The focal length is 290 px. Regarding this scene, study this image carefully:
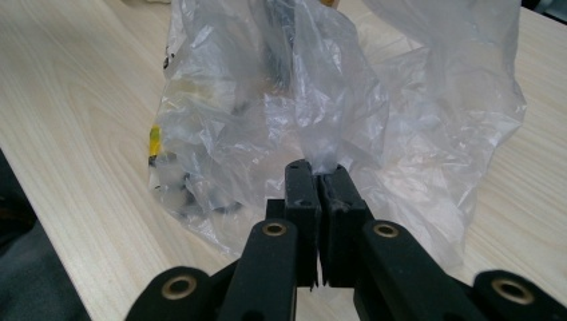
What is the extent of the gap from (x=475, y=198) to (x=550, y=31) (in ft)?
1.06

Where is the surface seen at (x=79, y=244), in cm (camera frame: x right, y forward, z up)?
(-13.3, 18.8, -5.5)

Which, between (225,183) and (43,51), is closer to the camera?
(225,183)

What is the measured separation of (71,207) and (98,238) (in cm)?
3.3

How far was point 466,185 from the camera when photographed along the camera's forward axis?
0.21 m

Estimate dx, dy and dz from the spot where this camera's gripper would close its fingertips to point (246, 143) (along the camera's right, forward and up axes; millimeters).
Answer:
(-28, 41, 15)

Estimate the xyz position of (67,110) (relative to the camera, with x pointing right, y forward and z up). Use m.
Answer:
(-0.187, 0.250, 0.044)

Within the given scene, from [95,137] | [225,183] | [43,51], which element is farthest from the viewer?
[43,51]

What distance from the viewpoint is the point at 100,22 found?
0.33 metres

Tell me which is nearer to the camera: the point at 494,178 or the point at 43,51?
the point at 494,178

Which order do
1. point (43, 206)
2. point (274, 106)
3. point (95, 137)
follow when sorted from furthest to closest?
point (95, 137) > point (43, 206) > point (274, 106)

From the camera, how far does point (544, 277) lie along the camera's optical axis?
195mm

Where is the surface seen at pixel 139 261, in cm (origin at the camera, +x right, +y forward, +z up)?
(-9.1, 18.4, -6.4)

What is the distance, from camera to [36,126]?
9.40 inches

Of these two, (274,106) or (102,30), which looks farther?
(102,30)

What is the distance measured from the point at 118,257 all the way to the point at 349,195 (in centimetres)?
16.9

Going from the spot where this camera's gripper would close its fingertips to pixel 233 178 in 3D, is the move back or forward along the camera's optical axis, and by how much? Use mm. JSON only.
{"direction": "forward", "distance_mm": 52}

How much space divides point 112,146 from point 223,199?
12.2 cm

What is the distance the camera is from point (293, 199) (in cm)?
7.9

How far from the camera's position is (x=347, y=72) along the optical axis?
0.13 m

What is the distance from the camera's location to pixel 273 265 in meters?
0.06

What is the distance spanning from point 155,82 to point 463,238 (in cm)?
28.9

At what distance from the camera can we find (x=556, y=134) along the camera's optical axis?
0.27 metres

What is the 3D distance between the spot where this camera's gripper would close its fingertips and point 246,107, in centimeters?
6.5

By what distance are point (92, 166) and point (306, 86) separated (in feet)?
0.62

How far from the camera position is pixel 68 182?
0.696 ft

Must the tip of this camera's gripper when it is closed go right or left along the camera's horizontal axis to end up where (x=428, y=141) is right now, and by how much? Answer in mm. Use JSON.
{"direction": "right", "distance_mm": 100}
